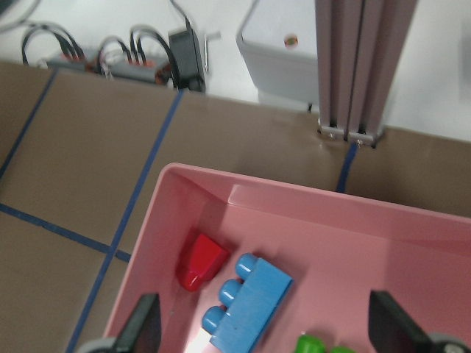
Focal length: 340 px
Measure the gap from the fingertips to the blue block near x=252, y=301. roughly 187 mm
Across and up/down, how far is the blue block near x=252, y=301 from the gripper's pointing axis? right 3 mm; down 80 mm
